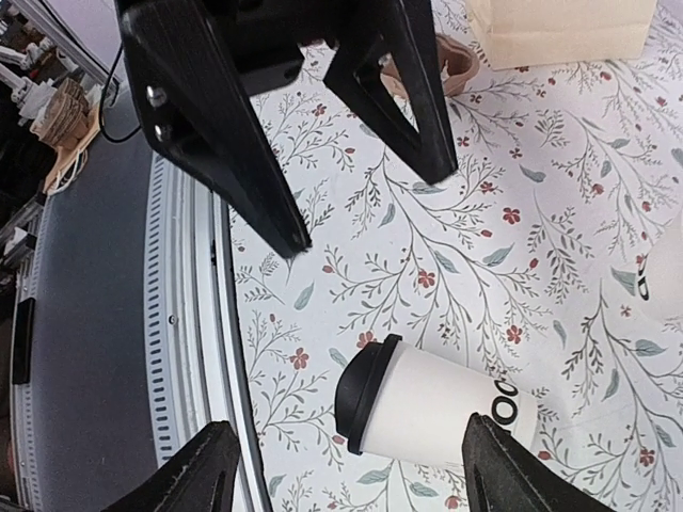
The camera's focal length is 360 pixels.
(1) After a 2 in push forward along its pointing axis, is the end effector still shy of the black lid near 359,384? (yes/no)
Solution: yes
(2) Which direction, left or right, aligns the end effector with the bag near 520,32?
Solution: right
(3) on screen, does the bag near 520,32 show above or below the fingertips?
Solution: above
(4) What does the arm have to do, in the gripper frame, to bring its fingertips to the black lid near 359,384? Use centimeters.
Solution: right 0.9, down 7.1, forward 9.2
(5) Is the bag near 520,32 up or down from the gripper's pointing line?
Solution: up
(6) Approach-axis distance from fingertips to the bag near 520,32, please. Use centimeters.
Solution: 31.1
